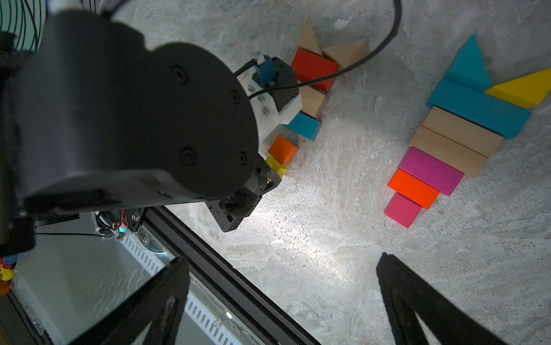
would 60 centimetres of forward travel leave the gripper short of the tan wedge seen at (x=308, y=37)
no
would 10 centimetres of forward travel leave the gripper short of the magenta bar seen at (x=430, y=170)
yes
would 40 centimetres of forward travel leave the gripper short of the teal wedge seen at (x=471, y=66)
no
would 7.8 centimetres of forward travel leave the gripper short of the orange bar seen at (x=414, y=188)
yes
would 20 centimetres of forward travel leave the gripper short of the pink cube seen at (x=402, y=208)
no
would 10 centimetres of forward travel leave the gripper short of the tan cube seen at (x=313, y=101)
yes
Aligning with the teal block seen at (x=304, y=125). Lateral correction? Vertical correction?
right 3.2 centimetres; up 1.9 centimetres
How far is the teal wedge seen at (x=471, y=66) displaced sideways from the gripper fingers?
right 20.7 centimetres
